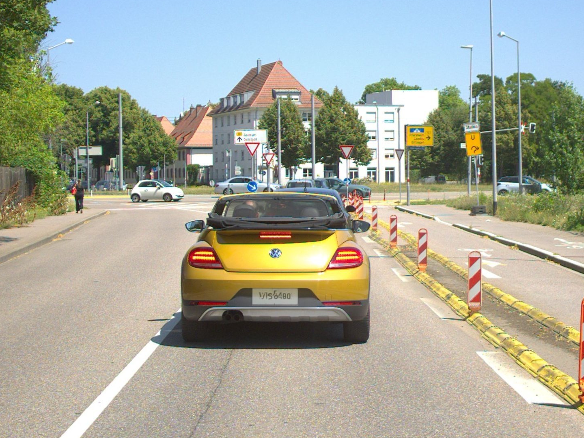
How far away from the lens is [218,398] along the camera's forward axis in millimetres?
10216

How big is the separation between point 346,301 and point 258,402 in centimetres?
241

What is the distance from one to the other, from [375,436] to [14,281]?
14845 mm

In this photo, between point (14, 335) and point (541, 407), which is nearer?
point (541, 407)

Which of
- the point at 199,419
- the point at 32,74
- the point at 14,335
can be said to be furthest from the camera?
the point at 32,74

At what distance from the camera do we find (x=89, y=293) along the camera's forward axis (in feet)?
66.0

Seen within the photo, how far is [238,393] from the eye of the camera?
1044 cm

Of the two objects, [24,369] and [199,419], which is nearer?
[199,419]

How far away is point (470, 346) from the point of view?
44.2ft

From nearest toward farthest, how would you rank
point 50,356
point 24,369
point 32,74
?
point 24,369
point 50,356
point 32,74

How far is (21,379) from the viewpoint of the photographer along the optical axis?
1140 cm

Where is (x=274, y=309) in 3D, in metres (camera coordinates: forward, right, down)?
(12.09, -0.15, 0.78)

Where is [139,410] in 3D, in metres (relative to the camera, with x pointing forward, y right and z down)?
(9.68, -1.05, 1.32)

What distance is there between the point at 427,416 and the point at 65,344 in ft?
17.7

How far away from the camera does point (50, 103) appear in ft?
104

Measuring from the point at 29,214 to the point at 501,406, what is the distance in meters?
35.5

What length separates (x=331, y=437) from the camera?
28.2 feet

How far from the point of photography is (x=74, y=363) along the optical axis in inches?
482

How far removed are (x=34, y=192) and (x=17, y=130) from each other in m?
22.9

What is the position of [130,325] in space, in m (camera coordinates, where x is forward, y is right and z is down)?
(15.57, -1.80, 1.18)

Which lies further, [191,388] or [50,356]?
[50,356]

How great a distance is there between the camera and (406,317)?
16.4m

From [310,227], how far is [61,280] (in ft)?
36.2
